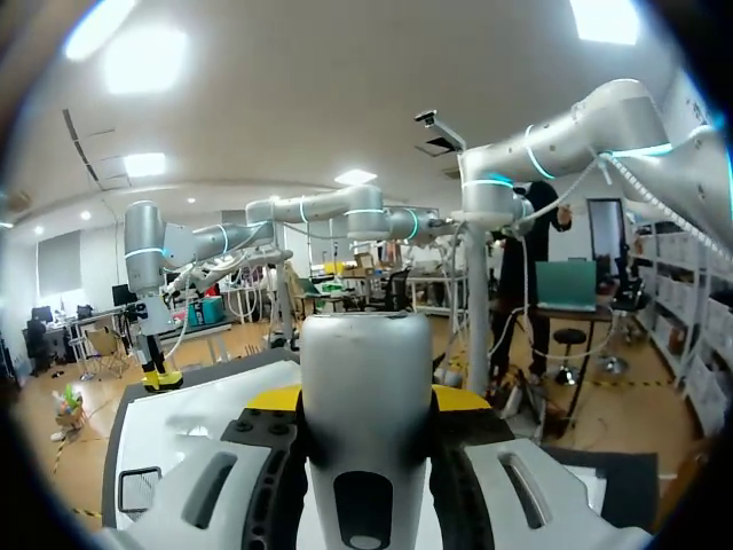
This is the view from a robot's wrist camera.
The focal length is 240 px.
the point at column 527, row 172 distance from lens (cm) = 34.2
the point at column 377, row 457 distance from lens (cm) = 6.8
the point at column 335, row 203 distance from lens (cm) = 73.4
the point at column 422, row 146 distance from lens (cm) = 302.2
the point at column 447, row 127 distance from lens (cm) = 77.4
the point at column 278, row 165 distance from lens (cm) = 321.9
